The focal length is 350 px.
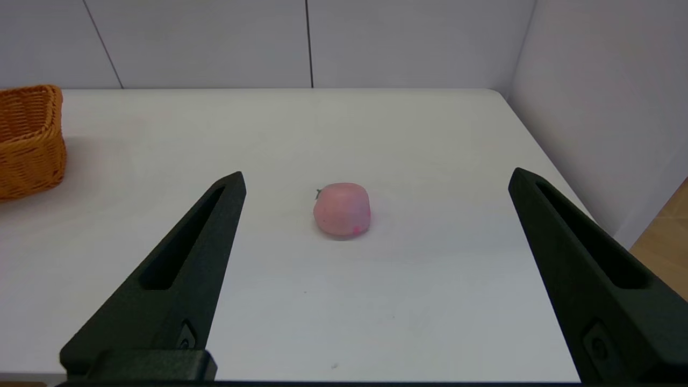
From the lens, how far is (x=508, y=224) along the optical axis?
0.405 m

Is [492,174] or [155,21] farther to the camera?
[155,21]

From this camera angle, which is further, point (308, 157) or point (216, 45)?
point (216, 45)

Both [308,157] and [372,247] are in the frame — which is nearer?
[372,247]

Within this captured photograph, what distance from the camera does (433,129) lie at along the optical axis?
0.568 m

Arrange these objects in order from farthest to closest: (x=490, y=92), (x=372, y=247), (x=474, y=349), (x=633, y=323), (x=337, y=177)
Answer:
(x=490, y=92) → (x=337, y=177) → (x=372, y=247) → (x=474, y=349) → (x=633, y=323)

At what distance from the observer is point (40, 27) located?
626mm

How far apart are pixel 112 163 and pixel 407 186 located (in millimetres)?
437

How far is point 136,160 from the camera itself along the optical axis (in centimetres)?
52.0

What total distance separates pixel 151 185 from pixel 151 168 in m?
0.041

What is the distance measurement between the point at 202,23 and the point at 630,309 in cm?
69.8

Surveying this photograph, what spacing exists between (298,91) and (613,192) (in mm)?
533

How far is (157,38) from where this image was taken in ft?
2.066

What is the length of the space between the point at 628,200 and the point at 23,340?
0.673 metres

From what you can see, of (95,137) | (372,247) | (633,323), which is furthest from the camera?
(95,137)

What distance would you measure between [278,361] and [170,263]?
236mm

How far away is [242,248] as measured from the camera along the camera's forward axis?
1.278 feet

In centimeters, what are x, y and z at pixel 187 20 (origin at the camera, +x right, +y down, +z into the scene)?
(-22.7, -33.5, 60.7)

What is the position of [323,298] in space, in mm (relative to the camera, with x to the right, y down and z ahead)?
(11, 90, 338)

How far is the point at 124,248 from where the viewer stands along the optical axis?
1.282 ft

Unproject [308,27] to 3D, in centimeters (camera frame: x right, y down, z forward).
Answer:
(-0.8, -31.8, 60.8)

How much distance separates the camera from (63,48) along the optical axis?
64.9cm

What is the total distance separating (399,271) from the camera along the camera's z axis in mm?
360
